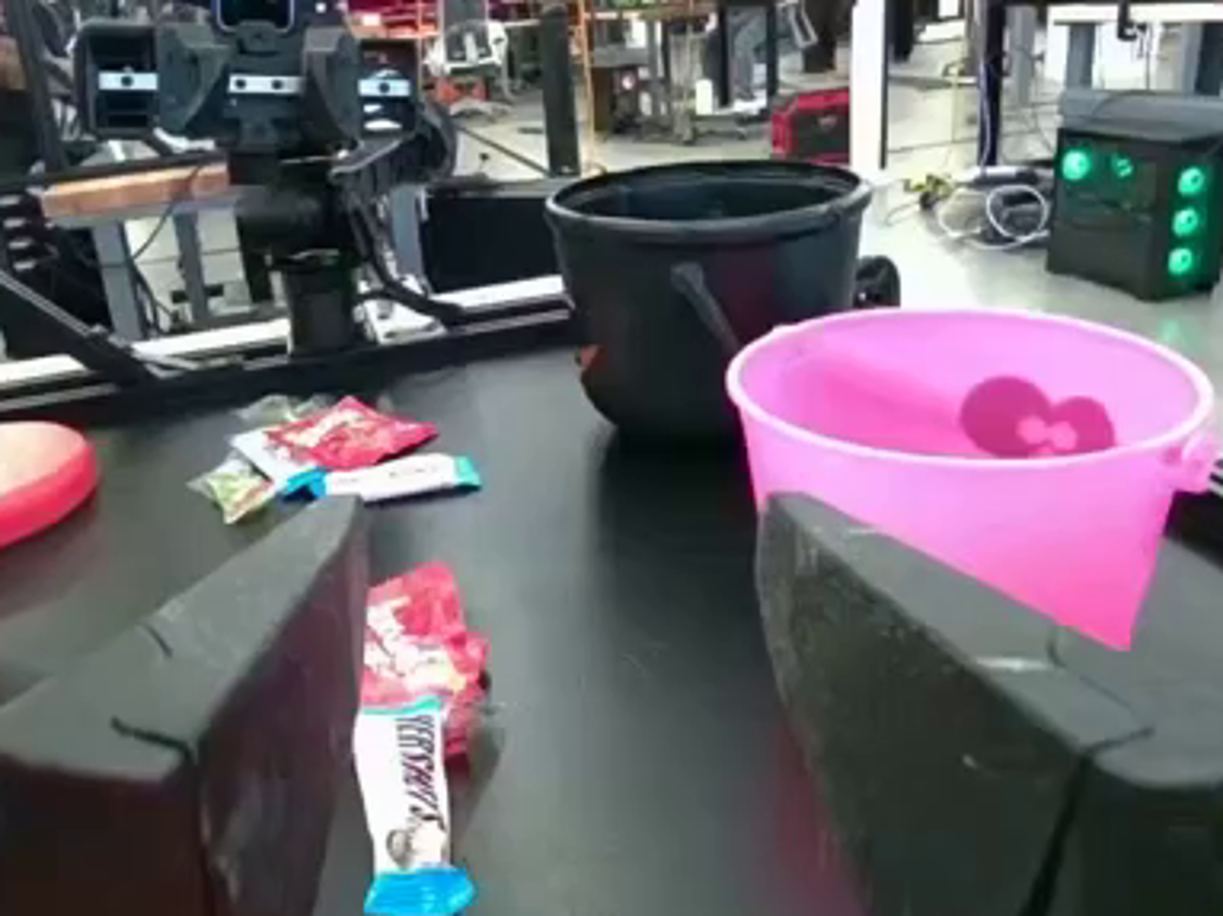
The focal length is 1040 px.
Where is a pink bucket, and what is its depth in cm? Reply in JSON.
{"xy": [994, 432], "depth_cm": 40.5}
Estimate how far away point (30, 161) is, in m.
2.096
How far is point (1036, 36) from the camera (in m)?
3.875
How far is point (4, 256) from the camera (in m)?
2.067
